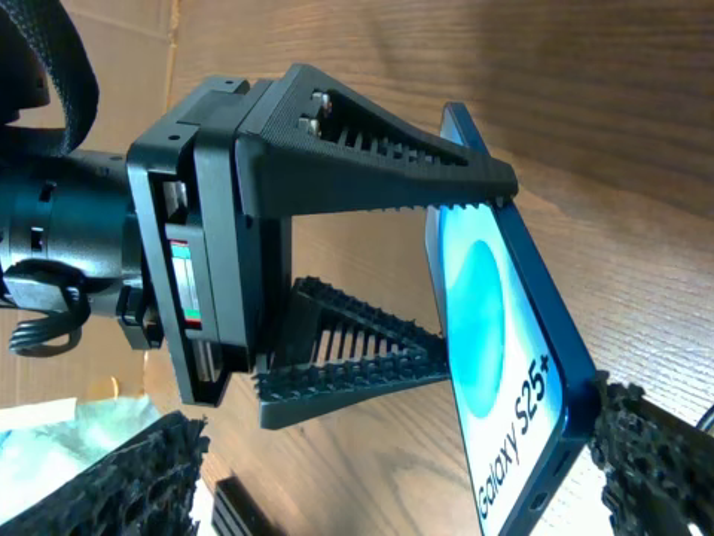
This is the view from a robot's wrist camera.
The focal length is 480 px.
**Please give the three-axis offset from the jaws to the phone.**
1.4in to the right, 0.0in up, 1.1in forward

